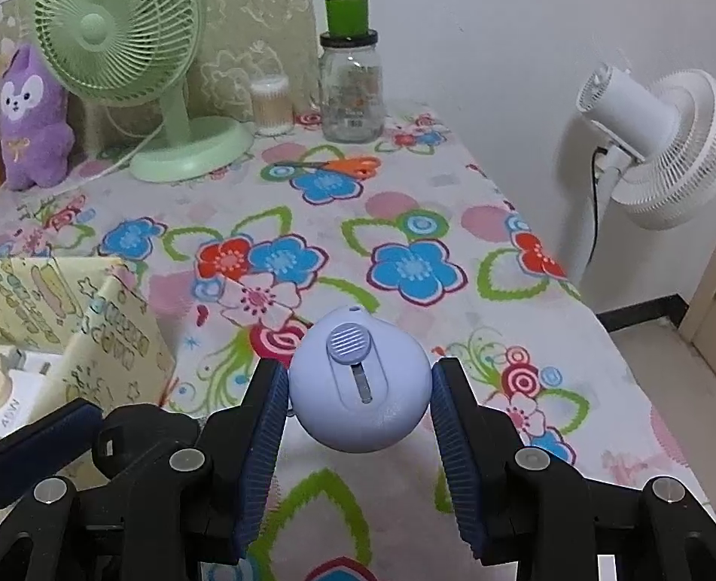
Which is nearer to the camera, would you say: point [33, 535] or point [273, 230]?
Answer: point [33, 535]
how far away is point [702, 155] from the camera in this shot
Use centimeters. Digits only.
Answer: 50
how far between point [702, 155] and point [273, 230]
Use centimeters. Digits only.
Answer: 58
